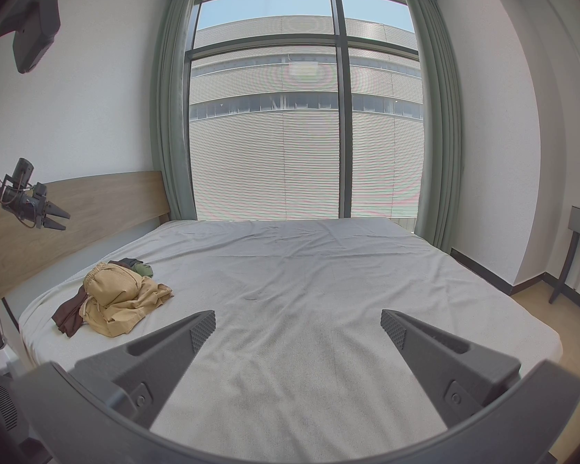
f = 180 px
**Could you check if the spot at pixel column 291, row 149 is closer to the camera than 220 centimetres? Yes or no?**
Yes

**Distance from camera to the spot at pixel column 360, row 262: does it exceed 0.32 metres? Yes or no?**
Yes

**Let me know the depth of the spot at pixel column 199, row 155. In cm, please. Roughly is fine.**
146 centimetres

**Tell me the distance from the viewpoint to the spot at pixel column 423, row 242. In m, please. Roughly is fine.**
0.89 metres

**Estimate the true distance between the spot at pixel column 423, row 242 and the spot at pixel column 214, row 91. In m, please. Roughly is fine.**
2.03 metres

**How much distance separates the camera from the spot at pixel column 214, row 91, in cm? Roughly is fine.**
129 centimetres

